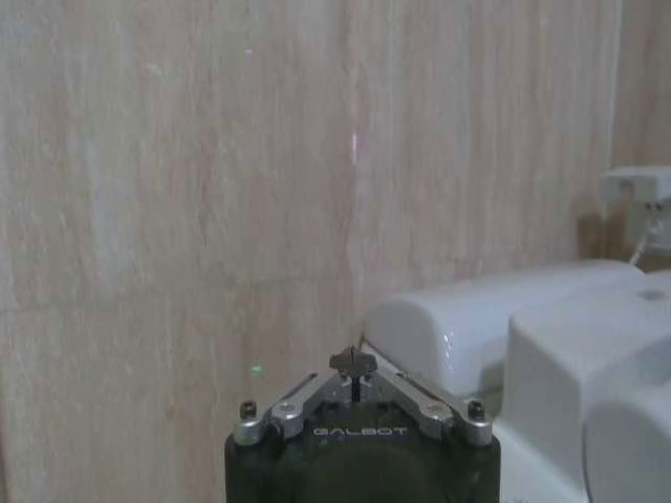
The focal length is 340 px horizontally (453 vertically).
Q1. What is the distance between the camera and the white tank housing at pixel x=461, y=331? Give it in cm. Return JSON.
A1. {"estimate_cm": 33.8}

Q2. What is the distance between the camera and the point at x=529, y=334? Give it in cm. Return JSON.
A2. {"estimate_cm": 27.4}

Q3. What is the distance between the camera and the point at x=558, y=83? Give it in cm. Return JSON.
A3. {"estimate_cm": 66.7}

